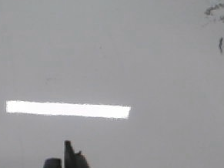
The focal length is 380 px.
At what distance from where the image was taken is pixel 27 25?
0.334 m

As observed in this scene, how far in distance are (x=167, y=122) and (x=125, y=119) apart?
0.037 m

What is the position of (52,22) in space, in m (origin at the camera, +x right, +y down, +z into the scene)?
(-0.053, -0.055, 0.338)

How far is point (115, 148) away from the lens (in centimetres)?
33.3

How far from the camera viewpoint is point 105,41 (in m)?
0.344

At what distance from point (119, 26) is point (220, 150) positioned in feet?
0.460

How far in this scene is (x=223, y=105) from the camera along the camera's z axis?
356 mm

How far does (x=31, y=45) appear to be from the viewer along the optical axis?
33.2 centimetres

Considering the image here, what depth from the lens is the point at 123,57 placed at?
34.5cm

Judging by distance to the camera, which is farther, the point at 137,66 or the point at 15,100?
the point at 137,66

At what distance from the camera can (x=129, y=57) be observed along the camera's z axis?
346 mm

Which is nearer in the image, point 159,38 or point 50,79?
point 50,79

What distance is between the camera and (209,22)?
1.196 ft

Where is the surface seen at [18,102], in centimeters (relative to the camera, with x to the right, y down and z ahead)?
(-8.1, 1.6, 32.4)

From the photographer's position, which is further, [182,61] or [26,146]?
[182,61]

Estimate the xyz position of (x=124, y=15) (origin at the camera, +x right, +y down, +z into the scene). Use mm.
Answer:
(11, -62, 351)

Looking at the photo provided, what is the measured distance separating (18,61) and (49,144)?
7.8 cm

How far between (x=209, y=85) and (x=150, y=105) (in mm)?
57

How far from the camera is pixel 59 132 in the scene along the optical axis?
32.6cm

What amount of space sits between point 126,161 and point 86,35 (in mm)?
116

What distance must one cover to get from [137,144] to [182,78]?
72 millimetres
